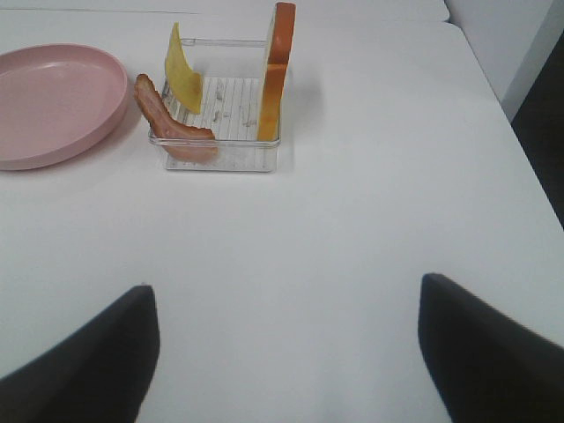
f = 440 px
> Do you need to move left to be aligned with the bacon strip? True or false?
True.
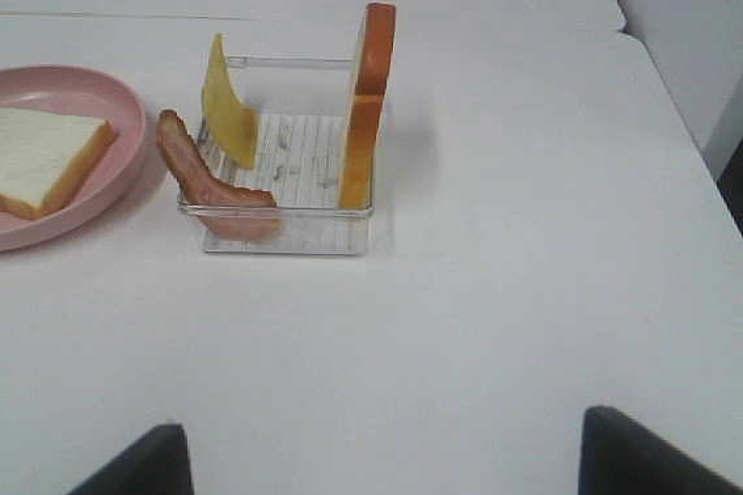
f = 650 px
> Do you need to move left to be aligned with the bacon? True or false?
True.
